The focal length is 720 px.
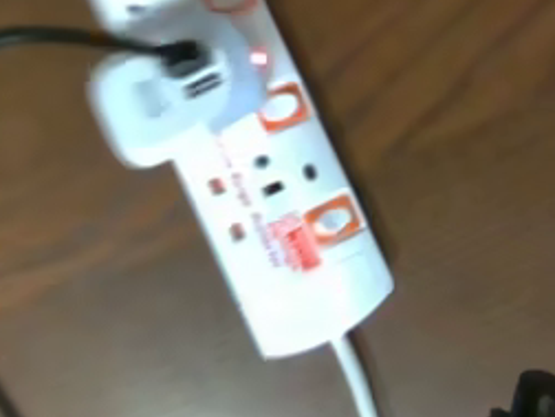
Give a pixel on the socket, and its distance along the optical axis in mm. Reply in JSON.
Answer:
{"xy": [247, 131], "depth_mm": 320}

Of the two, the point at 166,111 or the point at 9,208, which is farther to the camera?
the point at 9,208

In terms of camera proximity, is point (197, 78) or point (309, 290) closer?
point (197, 78)

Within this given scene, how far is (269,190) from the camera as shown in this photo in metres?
0.321

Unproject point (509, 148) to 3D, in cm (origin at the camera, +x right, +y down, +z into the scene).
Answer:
(9.9, -2.6, 34.3)

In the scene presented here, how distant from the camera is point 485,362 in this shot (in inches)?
13.85

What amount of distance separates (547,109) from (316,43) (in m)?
0.103

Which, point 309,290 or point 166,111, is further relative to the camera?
point 309,290

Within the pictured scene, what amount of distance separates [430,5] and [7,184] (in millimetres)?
221

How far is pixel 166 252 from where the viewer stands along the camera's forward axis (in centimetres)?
35.4

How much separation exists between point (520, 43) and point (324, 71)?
8.3 cm

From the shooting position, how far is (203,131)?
0.293 meters

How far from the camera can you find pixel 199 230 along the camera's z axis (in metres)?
0.352

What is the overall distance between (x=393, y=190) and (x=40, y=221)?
0.174 m

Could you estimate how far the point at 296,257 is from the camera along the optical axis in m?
0.324

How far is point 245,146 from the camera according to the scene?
320 millimetres

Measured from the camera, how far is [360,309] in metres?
0.327

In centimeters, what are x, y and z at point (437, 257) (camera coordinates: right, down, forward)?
(7.0, 2.2, 34.9)
